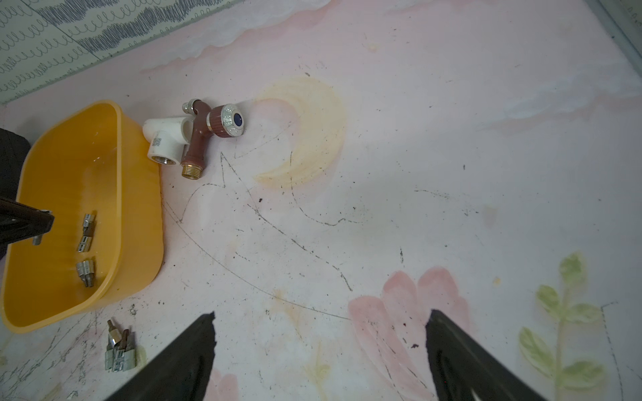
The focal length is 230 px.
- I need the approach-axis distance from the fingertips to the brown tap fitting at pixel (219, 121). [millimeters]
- approximately 221 millimeters
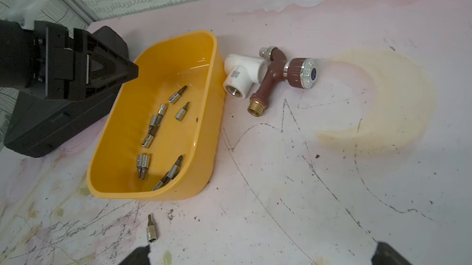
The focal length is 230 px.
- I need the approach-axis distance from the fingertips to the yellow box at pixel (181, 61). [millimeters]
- approximately 356 millimeters
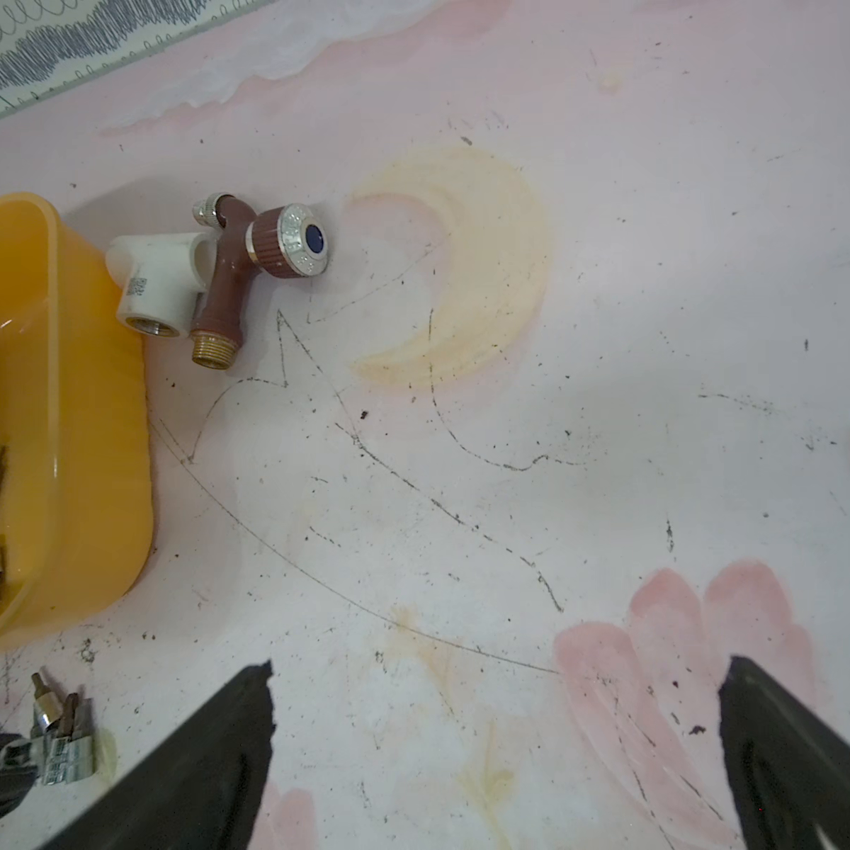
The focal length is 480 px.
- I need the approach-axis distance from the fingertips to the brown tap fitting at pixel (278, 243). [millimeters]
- approximately 214 millimeters
